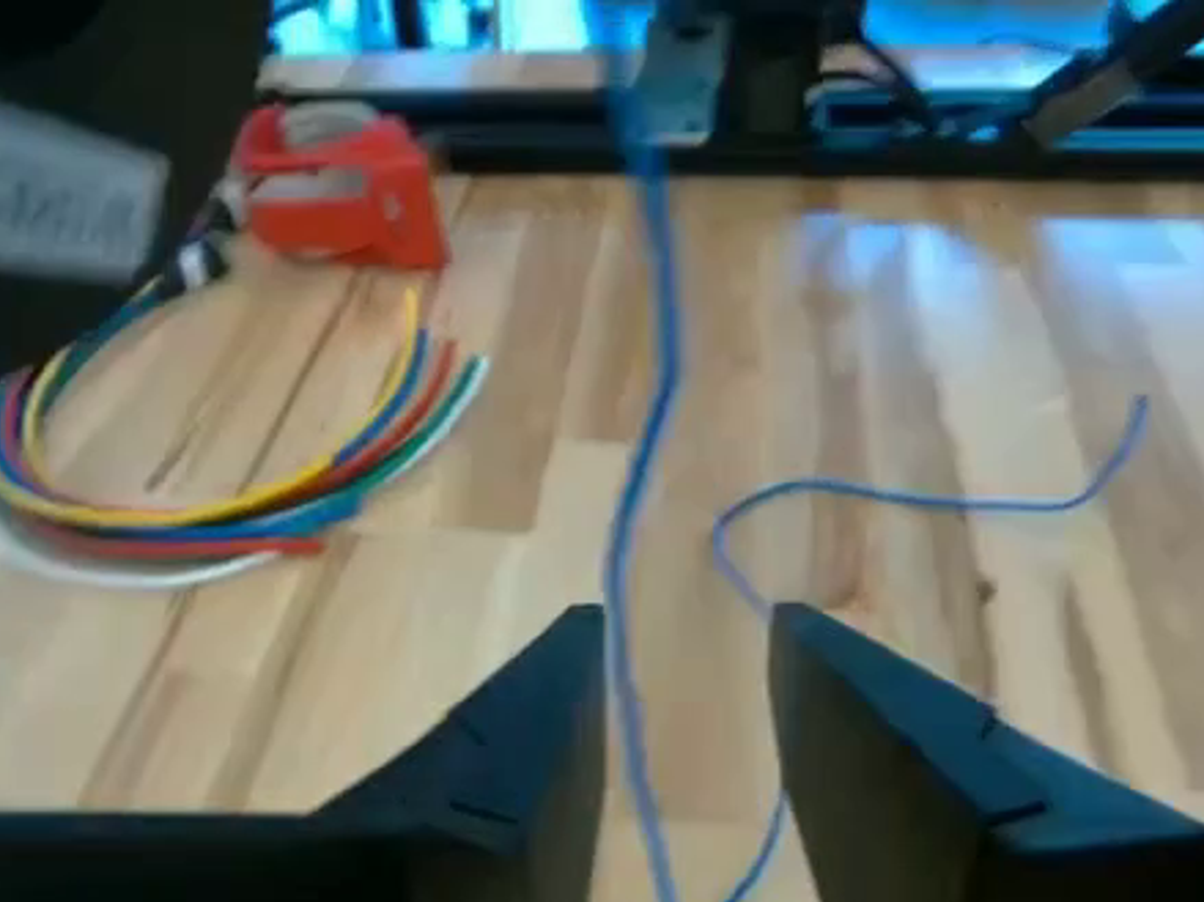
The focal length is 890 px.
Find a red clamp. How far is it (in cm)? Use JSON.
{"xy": [341, 201], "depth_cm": 46.8}
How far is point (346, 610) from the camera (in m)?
0.345
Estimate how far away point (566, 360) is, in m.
0.437
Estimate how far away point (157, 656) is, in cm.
33.6
